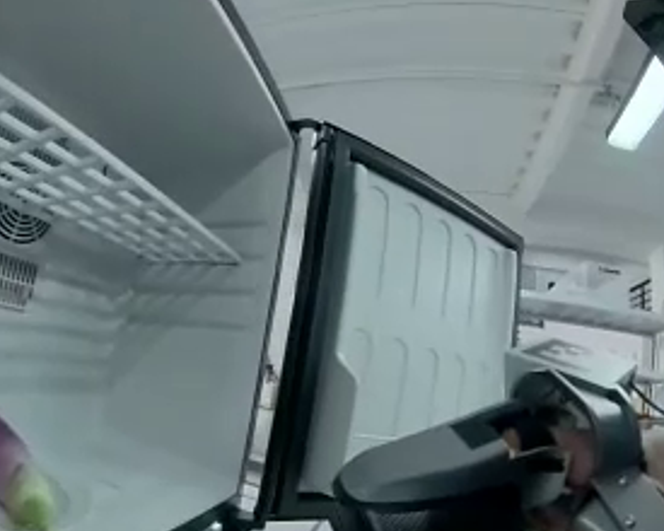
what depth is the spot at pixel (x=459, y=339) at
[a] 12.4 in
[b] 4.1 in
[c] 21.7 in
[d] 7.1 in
c
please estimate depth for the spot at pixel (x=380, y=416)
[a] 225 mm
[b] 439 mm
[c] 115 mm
b
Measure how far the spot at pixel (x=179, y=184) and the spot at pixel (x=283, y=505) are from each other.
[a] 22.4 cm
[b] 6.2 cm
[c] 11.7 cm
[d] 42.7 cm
d
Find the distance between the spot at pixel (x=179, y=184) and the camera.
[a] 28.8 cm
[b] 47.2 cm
b
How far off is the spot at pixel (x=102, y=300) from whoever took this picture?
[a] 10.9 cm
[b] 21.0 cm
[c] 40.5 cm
c
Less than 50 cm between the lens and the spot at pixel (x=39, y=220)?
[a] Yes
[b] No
a
